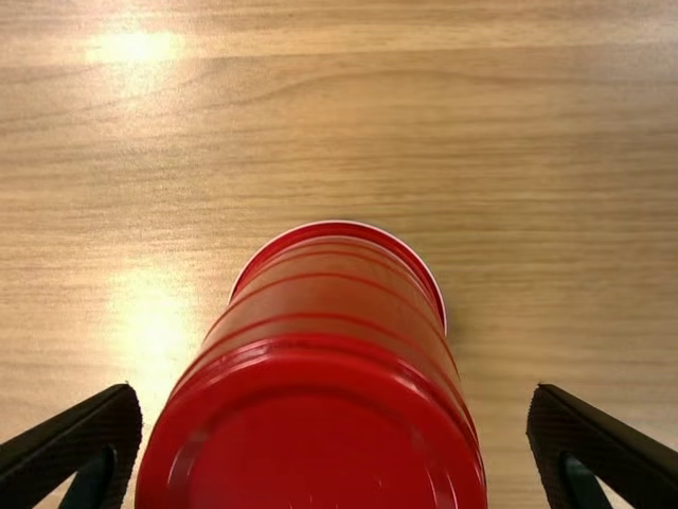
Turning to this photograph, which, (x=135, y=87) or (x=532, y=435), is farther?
(x=135, y=87)

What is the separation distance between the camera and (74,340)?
18.9cm

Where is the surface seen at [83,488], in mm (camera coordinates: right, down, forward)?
(-46, 43, 76)

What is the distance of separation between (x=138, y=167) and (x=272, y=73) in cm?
7.1

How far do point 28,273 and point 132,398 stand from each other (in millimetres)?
142

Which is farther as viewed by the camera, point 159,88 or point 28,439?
point 159,88

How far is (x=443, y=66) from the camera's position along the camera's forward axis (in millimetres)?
167

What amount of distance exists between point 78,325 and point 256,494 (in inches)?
6.21

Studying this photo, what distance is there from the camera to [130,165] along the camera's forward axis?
178 mm

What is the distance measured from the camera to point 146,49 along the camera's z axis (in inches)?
6.78

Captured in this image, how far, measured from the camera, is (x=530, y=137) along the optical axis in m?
0.169

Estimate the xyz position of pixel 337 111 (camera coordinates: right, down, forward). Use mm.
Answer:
(2, -60, 171)

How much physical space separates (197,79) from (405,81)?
87mm

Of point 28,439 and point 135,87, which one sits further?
point 135,87

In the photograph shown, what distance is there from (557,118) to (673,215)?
0.063 meters

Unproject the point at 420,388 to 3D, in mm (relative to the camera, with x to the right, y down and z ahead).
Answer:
(14, 21, 66)

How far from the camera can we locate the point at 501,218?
0.567 feet

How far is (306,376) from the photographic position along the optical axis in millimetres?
65

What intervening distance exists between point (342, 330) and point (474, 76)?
140 mm

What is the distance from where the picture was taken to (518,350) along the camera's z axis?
0.179 metres

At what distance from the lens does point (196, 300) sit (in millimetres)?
183
